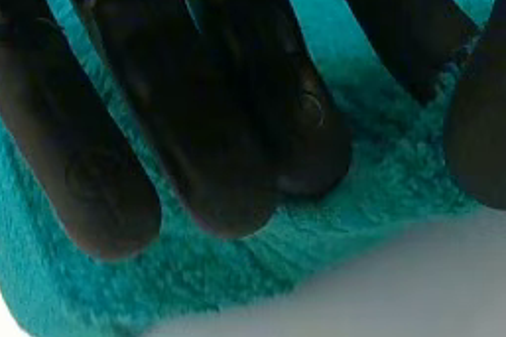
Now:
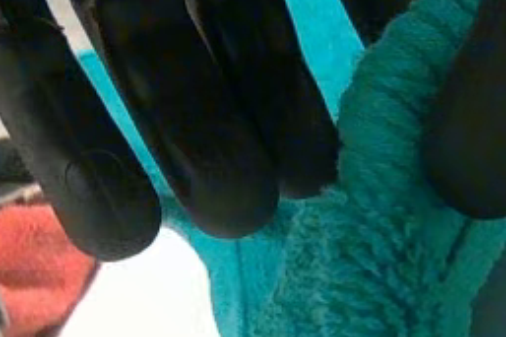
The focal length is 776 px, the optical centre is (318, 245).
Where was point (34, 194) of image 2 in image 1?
out of view
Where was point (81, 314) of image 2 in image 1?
out of view
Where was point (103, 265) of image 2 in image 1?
out of view
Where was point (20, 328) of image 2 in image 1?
out of view
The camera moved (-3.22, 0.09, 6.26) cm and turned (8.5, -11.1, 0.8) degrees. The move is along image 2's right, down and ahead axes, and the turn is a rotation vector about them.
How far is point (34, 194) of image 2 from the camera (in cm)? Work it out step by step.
Match in image 1: out of view, so can't triangulate
Depth by eye ≈ 30.5 cm
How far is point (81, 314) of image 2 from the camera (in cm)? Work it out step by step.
Match in image 1: out of view, so can't triangulate
Depth by eye ≈ 30.1 cm
